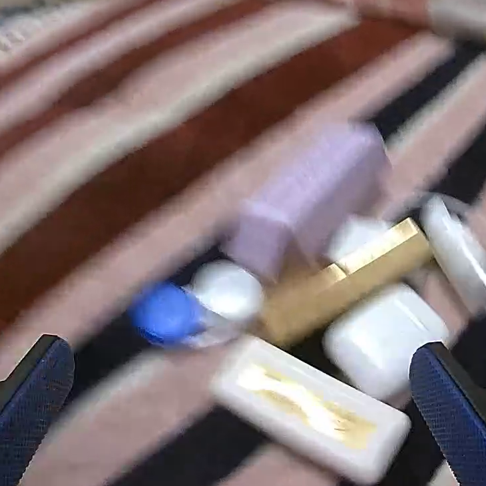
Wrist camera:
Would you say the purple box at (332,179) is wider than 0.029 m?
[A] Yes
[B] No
A
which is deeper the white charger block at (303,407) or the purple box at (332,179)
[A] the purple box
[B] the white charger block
A
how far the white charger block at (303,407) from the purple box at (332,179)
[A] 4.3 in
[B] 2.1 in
A
